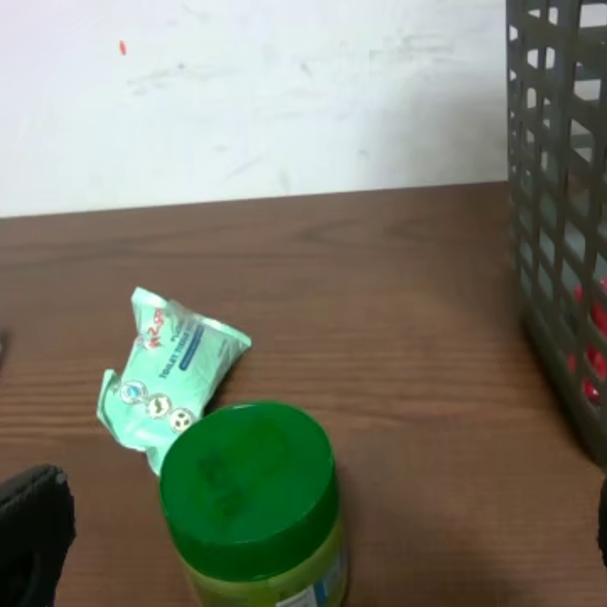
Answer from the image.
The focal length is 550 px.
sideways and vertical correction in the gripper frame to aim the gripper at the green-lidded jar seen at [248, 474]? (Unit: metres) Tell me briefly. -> Move 0.030m left and 0.074m down.
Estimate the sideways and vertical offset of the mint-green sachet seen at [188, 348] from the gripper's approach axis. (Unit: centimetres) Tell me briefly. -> Shift 8.8cm left and 10.0cm down.
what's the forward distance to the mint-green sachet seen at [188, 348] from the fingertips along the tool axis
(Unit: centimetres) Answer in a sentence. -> Along the gripper's pointing direction, the mint-green sachet seen at [188, 348] lies ahead of the fingertips by 22.0cm.
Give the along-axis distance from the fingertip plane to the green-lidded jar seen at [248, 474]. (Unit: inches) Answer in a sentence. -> Measured along the approach axis, the fingertips are short of the green-lidded jar seen at [248, 474] by 3.3in.
